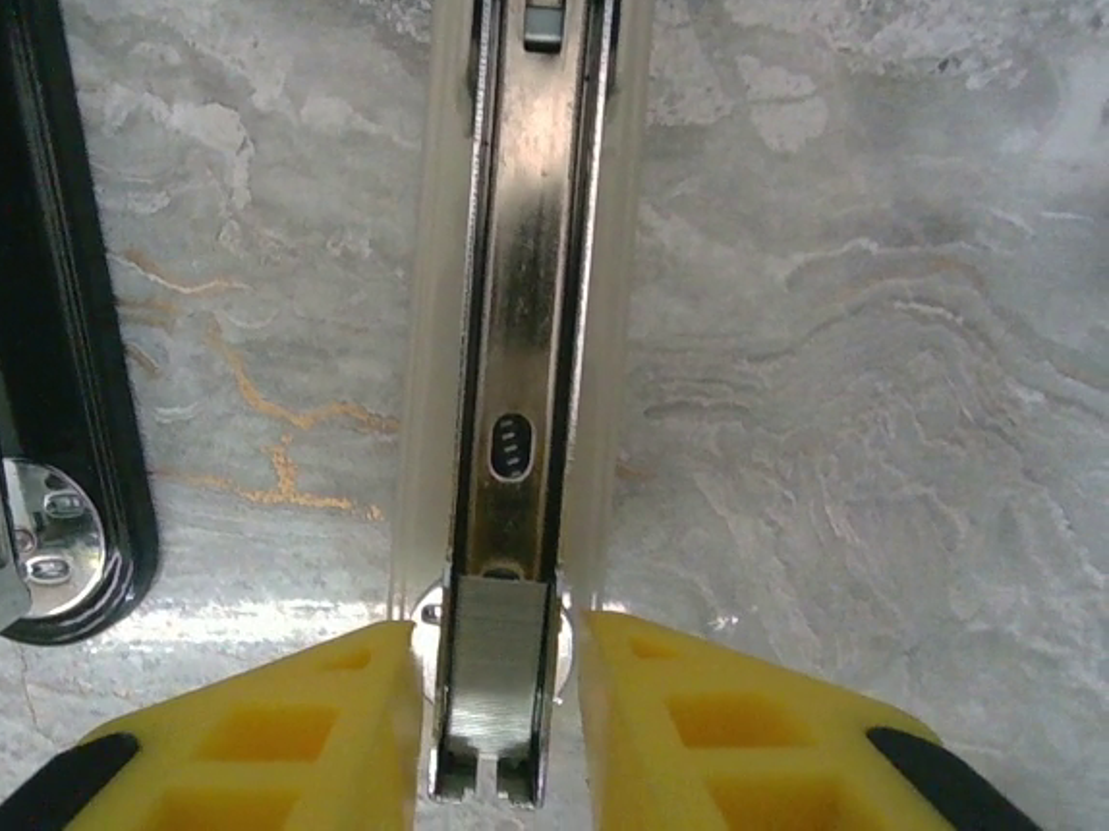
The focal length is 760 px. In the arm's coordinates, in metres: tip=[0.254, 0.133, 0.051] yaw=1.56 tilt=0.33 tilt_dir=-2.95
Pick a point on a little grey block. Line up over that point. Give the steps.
Little grey block: pixel (495, 667)
Where the gripper would land: (505, 623)
Gap right in the image ≈ -0.001 m
Gap up in the image ≈ -0.006 m
Image right, in the arm's axes = (cos(yaw), sin(yaw)) = (cos(1.56), sin(1.56)) = (0.011, 1.000)
Image up, in the arm's axes = (-sin(yaw), cos(yaw)) = (-1.000, 0.011)
Move = gap right * image right + gap up * image up = -0.001 * (0.011, 1.000) + (-0.006) * (-1.000, 0.011) = (0.006, -0.001) m
Target = tip + move = (0.254, 0.133) + (0.006, -0.001) = (0.260, 0.132) m
Length of the move = sqrt(0.006^2 + (-0.001)^2) = 0.006 m
Lined up already (within 0.02 m)? 0.006 < 0.02, so yes
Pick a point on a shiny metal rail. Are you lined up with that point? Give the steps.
Shiny metal rail: pixel (520, 290)
Where the gripper would land: (505, 623)
Gap right in the image ≈ 0.004 m
Gap up in the image ≈ 0.044 m
Image right, in the arm's axes = (cos(yaw), sin(yaw)) = (cos(1.56), sin(1.56)) = (0.011, 1.000)
Image up, in the arm's axes = (-sin(yaw), cos(yaw)) = (-1.000, 0.011)
Move = gap right * image right + gap up * image up = 0.004 * (0.011, 1.000) + 0.044 * (-1.000, 0.011) = (-0.044, 0.004) m
Target = tip + move = (0.254, 0.133) + (-0.044, 0.004) = (0.210, 0.137) m
Length of the move = sqrt((-0.044)^2 + 0.004^2) = 0.044 m
Lined up (within 0.02 m)? 0.044 >= 0.02, so no
